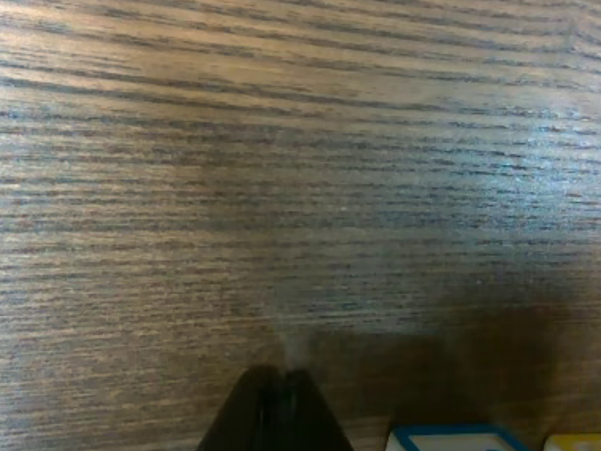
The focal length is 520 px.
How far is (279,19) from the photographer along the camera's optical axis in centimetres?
8.4

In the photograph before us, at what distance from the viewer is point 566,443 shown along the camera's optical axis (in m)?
0.122

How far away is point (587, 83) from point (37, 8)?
0.335ft

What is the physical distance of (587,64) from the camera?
105 mm

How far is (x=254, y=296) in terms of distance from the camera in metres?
0.093

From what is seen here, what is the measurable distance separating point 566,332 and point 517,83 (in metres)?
0.058

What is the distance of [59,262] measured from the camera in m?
0.081

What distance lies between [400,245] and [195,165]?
0.138 ft

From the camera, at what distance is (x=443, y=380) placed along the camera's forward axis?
0.363ft

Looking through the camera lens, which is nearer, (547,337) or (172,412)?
(172,412)

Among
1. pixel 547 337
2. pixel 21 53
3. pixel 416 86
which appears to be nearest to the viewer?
pixel 21 53

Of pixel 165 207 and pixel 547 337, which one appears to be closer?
pixel 165 207

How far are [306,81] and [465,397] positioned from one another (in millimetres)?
76

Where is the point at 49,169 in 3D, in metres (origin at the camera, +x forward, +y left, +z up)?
(0.077, 0.039, 0.009)

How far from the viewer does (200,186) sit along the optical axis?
8.6 cm

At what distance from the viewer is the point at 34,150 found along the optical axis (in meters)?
0.076

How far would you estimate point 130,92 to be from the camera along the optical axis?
0.259 feet

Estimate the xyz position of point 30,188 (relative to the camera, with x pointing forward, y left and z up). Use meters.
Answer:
(0.077, 0.042, 0.006)

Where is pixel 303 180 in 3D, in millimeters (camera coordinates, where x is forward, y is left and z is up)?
(91, 0, 8)

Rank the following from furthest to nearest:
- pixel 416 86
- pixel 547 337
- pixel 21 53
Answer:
pixel 547 337 > pixel 416 86 > pixel 21 53

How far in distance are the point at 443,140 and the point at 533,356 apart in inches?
2.17

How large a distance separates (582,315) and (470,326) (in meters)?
0.030

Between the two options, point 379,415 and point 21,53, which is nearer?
point 21,53
